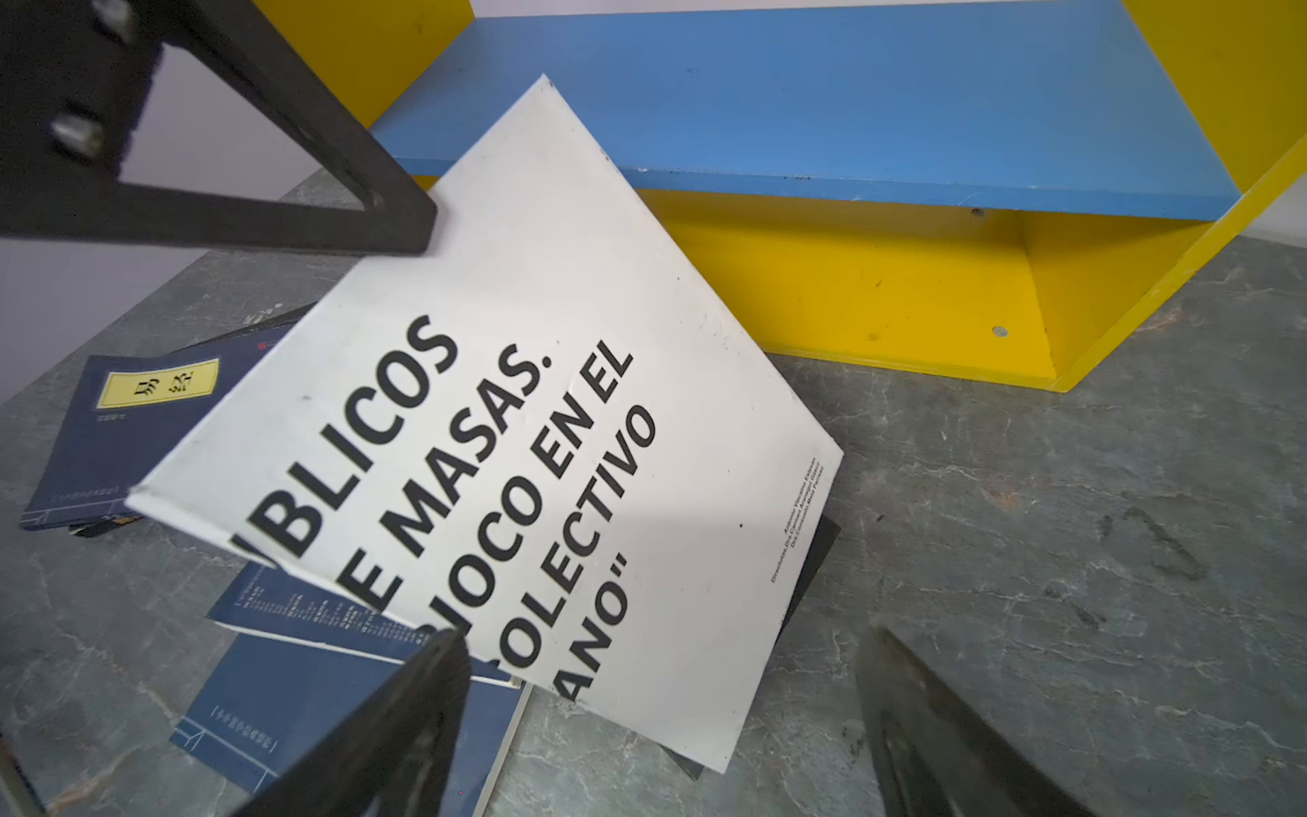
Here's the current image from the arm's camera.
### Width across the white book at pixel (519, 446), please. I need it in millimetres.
Approximately 154 millimetres.

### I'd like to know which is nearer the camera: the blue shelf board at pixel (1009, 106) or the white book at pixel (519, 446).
The white book is in front.

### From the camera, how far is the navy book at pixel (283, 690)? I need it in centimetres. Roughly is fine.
Maybe 26 centimetres.

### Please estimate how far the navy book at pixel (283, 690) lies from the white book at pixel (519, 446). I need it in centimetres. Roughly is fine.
Straight line: 25 centimetres.

